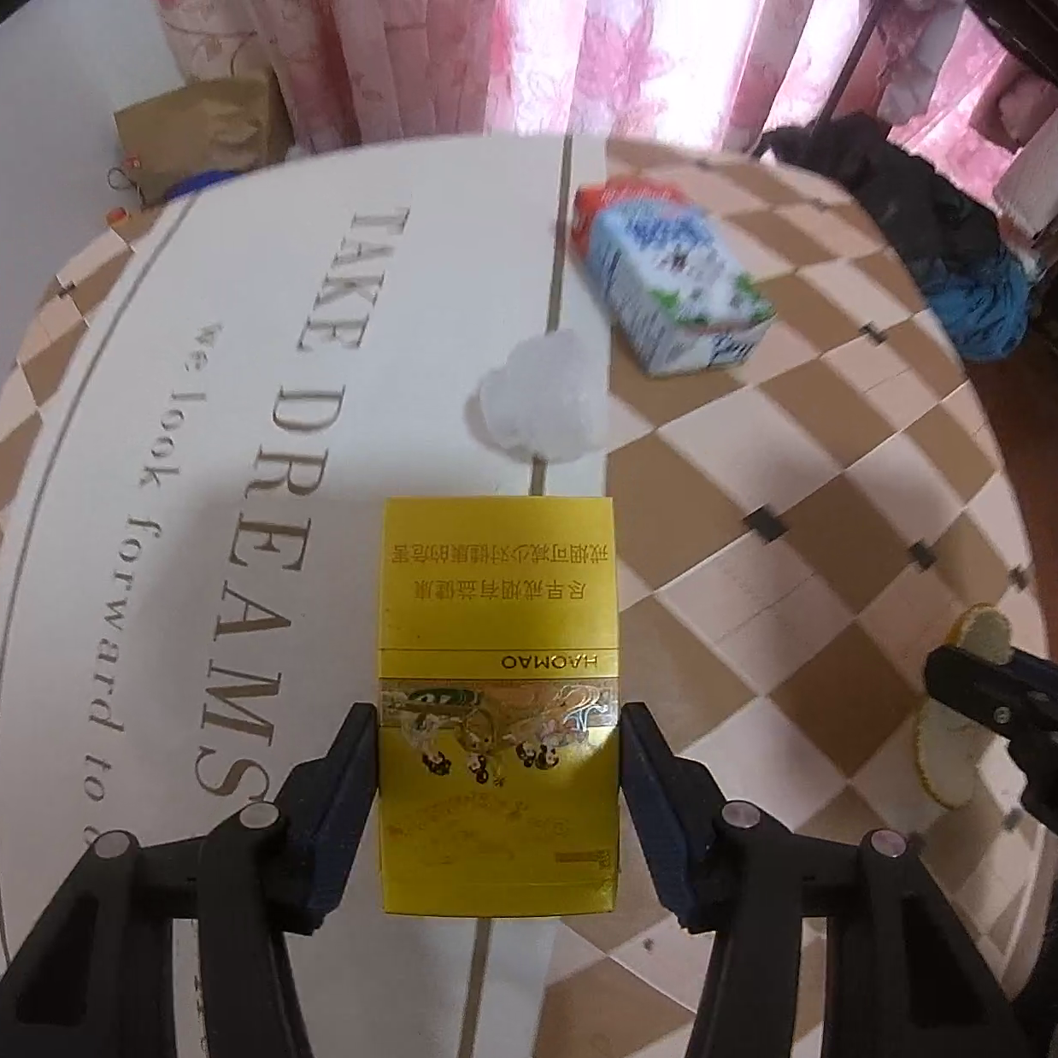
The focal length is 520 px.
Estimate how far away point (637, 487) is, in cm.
16.9
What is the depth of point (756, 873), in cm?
6.0
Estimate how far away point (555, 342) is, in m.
0.18
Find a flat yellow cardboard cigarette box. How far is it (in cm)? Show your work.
Position in the image: (498, 706)
Endpoints: (379, 708), (618, 707)
Span in the image = sqrt((618 - 379)^2 + (708 - 707)^2) = 239 px
Actual span: about 5.1 cm
Distance from the camera = focal length * actual span / span in the image = 520 * 5.1 / 239 = 11.1 cm
